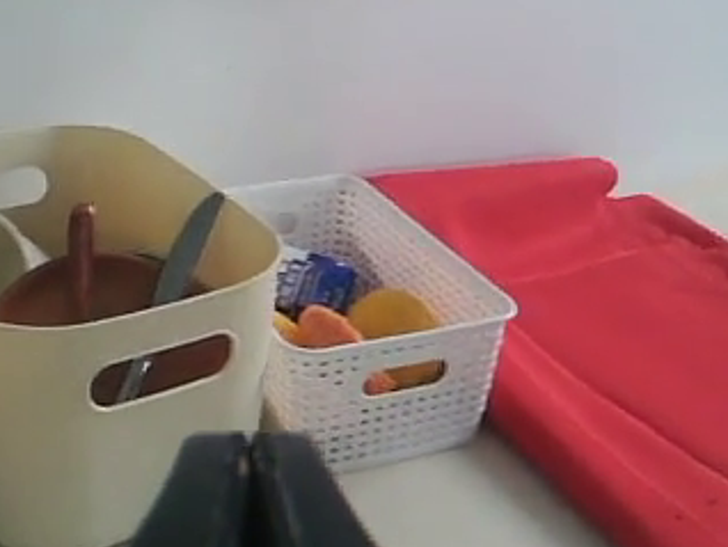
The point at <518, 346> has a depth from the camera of 75.5 cm.
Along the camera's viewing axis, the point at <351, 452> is 64.2 cm out.
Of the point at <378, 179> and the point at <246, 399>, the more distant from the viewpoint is the point at <378, 179>.
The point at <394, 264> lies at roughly 76.5 cm from the camera.
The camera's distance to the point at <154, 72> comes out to 73.1 cm.
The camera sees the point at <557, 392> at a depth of 70.4 cm.
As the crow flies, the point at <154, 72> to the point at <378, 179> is 21.6 cm.
